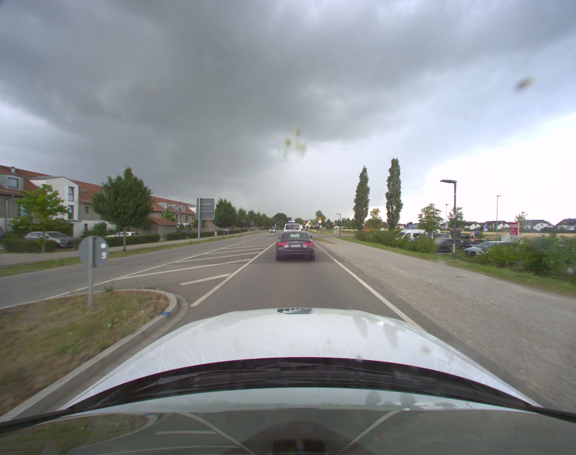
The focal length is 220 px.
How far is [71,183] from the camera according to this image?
34004 mm

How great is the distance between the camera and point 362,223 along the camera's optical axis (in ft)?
159

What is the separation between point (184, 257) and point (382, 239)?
2188cm

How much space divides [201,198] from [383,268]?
86.3ft

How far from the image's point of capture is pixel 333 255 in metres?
11.5

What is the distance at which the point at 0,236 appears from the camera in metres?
22.0

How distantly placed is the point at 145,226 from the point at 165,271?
29884 millimetres

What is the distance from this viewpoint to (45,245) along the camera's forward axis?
18.4 m

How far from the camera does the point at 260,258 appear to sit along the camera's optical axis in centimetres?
1064

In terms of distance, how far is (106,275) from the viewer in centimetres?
715

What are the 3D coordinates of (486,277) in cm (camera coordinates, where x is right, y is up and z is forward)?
(673, -174, 747)

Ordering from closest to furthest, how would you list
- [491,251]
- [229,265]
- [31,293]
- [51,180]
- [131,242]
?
[31,293], [229,265], [491,251], [131,242], [51,180]

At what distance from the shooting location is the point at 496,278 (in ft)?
24.1

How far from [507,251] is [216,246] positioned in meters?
18.9

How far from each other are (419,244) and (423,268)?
33.1 ft

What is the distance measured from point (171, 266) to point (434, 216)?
2151cm

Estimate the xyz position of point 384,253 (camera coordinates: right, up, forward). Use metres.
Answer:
(6.11, -1.76, 14.28)

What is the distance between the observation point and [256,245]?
60.2ft

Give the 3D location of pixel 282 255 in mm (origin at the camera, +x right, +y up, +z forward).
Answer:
(-398, -1223, 9192)

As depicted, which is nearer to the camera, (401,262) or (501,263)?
(401,262)

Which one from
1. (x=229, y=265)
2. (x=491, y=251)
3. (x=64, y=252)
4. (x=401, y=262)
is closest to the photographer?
(x=229, y=265)

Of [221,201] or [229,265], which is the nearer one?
[229,265]

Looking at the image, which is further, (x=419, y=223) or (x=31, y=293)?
(x=419, y=223)
